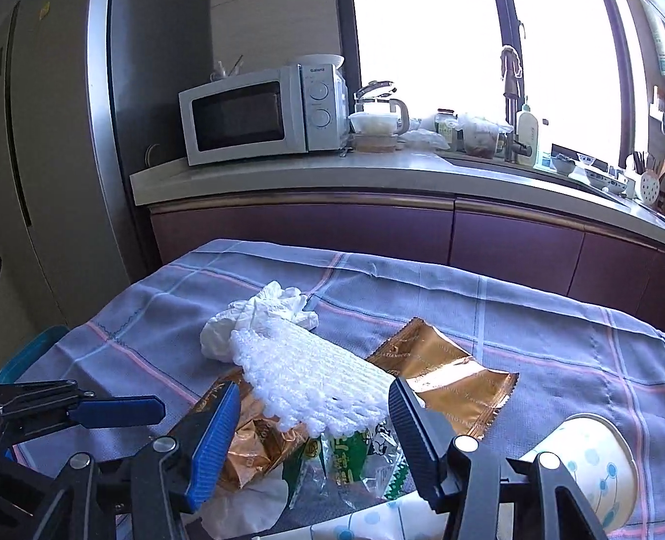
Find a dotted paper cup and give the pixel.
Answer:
(592, 468)

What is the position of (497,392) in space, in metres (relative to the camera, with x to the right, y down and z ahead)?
(0.115, 0.078, 0.171)

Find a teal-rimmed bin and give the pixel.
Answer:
(29,350)

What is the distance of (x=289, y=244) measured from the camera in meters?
0.65

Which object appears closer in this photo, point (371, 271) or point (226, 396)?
point (226, 396)

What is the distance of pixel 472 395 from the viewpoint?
0.17m

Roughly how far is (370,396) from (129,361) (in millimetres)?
223

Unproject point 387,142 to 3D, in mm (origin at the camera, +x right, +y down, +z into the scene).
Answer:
(165, -379, 829)

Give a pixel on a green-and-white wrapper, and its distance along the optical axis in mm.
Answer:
[350, 458], 134 mm

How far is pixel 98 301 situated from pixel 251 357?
897mm

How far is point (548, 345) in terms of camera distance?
0.22 m

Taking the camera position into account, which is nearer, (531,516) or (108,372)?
(531,516)

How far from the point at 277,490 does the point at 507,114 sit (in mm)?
1370

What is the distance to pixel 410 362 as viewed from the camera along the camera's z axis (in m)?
0.20

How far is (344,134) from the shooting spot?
79.8 centimetres

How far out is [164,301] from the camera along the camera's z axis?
0.30m

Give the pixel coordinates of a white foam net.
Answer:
[311, 379]

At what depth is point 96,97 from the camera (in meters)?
0.47

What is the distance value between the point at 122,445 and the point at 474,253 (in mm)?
651

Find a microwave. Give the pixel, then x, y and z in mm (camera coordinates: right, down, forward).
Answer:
(261,113), at (-179, -426, 718)

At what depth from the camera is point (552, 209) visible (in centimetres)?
51.4

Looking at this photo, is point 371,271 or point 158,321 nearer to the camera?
point 158,321
